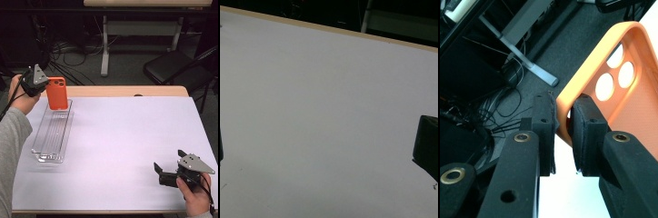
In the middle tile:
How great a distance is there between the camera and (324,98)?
0.261m

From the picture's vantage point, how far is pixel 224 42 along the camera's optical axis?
14.06 inches

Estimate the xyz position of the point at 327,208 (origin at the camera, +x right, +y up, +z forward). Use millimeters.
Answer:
(-1, -78, 156)

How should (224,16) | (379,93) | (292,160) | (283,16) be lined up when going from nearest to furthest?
(292,160) → (379,93) → (224,16) → (283,16)

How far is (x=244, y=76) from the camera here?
0.277 m

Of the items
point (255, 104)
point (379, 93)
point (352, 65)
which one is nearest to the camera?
point (255, 104)

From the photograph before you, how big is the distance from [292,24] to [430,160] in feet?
1.685

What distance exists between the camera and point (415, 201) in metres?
0.173

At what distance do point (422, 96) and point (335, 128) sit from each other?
143 mm

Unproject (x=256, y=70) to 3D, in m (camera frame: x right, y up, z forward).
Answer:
(-0.112, 0.060, 0.294)

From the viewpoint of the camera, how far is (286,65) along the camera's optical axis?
12.34 inches

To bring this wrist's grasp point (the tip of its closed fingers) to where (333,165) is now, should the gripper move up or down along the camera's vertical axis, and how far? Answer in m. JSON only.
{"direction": "down", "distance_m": 0.044}

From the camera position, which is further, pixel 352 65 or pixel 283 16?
pixel 283 16

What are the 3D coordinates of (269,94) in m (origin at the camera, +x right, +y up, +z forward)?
(-0.079, 0.019, 0.252)

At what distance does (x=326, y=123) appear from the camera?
0.747ft

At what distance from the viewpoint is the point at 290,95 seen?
0.842 ft

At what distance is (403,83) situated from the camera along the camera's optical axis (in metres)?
0.309

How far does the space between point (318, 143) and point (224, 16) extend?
458 mm

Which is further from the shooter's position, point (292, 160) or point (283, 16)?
point (283, 16)

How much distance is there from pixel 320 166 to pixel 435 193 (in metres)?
0.099

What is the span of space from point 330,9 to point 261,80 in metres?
1.685

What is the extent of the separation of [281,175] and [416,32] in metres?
1.705

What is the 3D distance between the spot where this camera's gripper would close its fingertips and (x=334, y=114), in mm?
129

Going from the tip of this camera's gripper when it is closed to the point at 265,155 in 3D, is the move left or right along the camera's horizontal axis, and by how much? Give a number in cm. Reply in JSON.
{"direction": "left", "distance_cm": 5.3}

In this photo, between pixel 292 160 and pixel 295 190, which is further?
pixel 292 160

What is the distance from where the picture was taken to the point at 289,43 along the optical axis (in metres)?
0.380

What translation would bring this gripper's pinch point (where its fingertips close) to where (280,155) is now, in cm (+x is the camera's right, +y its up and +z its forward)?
(-3.9, -3.7, 7.3)
